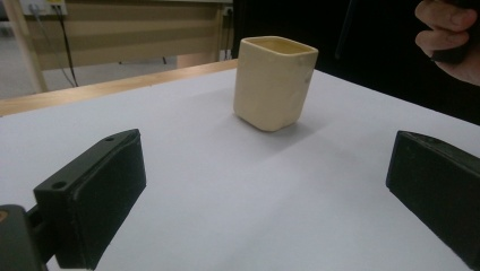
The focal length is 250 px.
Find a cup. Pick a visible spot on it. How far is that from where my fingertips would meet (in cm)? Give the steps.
Where the fingertips would meet: pixel (261, 140), depth ≈ 11.2 cm
Cup: pixel (277, 60), depth ≈ 28.4 cm
Ahead = object depth − fingertip depth = 28.4 − 11.2 = 17.2 cm
Right of the fingertips ≈ 3.4 cm
Down from the fingertips ≈ -8.9 cm
Straight-line distance = √(ahead² + right² + down²) = √(17.2² + 3.4² + (-8.9)²) = 19.7 cm
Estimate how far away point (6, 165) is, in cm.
23.9
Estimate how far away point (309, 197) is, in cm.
25.2
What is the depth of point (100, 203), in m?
0.066
